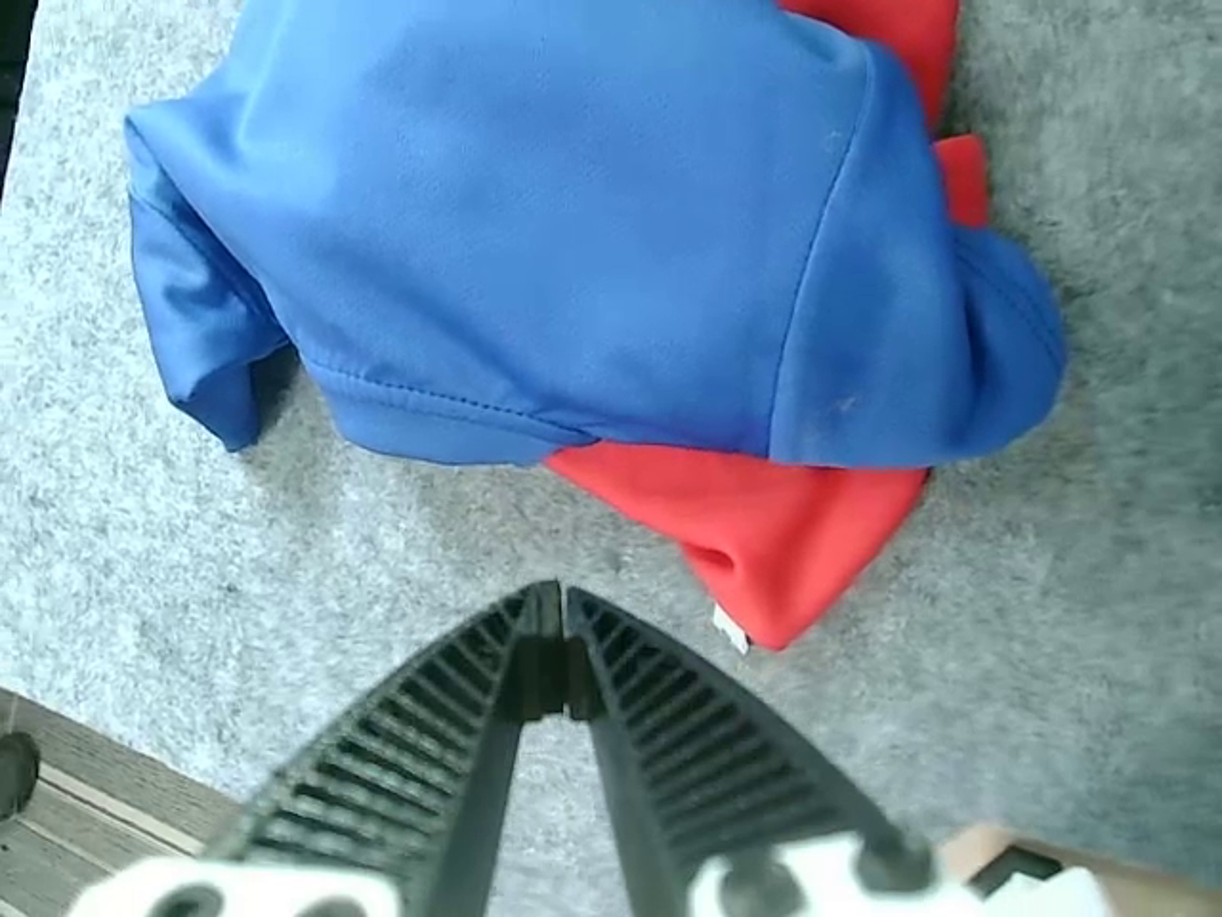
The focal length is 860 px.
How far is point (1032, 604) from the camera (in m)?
0.24
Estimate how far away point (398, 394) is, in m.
0.24
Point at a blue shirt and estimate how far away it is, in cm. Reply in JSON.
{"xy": [575, 230], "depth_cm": 20.5}
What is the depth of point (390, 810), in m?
0.09
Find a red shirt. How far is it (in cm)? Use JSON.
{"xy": [812, 537], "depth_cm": 24.2}
